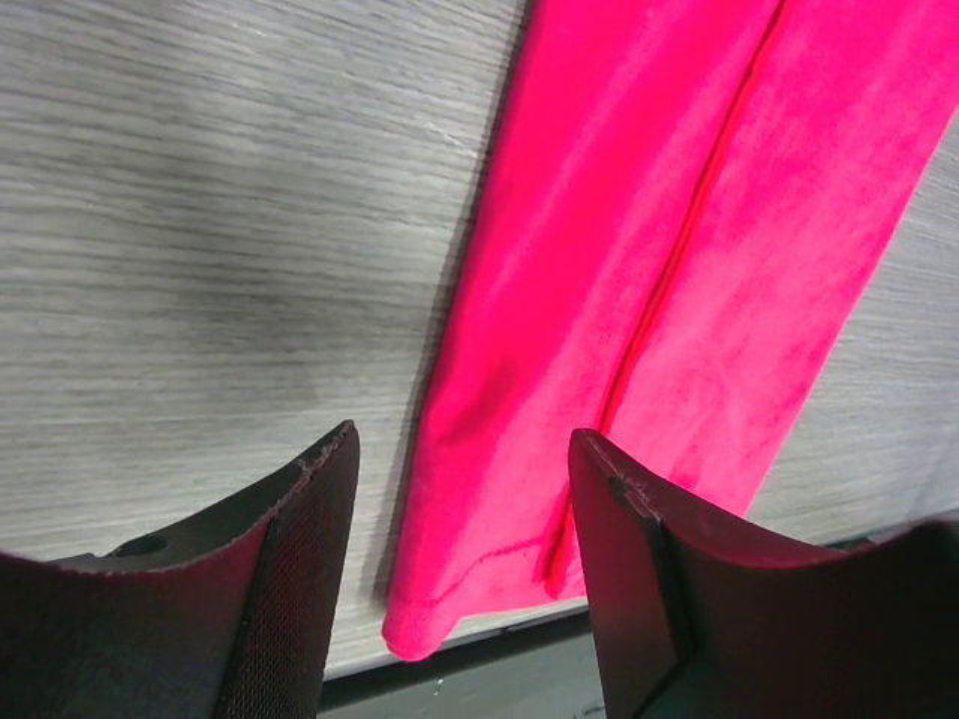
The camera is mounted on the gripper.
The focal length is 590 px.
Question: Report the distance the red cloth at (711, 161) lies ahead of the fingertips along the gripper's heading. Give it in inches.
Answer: 3.3 inches.

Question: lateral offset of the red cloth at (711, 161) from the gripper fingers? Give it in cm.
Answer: Right: 7.6 centimetres.

